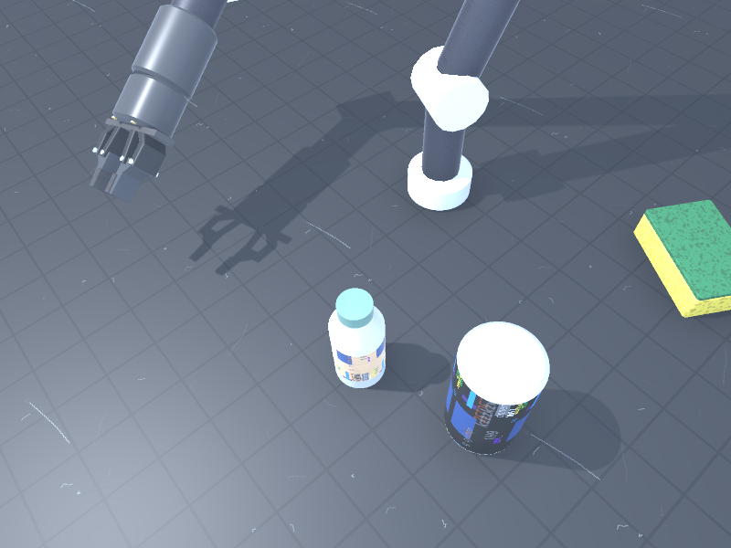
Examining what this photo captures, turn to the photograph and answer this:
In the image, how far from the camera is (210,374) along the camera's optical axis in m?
0.53

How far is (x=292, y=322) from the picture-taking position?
22.10 inches

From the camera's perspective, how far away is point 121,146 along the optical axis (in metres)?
0.51

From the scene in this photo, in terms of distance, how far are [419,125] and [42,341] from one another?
1.647ft

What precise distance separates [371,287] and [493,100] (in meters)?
0.34

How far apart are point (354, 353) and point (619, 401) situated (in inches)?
9.76

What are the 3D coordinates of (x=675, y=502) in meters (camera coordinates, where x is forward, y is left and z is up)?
(0.453, -0.253, -0.187)

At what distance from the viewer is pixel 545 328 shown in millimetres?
548

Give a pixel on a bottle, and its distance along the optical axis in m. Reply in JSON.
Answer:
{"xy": [357, 339], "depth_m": 0.450}

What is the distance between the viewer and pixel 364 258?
23.80 inches

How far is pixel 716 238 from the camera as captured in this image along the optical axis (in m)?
0.56

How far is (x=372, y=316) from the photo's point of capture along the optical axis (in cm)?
44.6

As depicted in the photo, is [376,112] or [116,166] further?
[376,112]

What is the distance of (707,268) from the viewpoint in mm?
536

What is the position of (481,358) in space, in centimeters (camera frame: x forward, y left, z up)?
(39.9, -8.3, -6.1)

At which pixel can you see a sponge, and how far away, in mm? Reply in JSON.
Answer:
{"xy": [690, 255], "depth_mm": 546}

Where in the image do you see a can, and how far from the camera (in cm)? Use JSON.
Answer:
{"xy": [494, 385], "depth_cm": 38.6}

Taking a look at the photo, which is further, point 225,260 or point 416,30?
point 416,30

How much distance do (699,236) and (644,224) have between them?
0.05 m

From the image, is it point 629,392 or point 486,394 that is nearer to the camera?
point 486,394
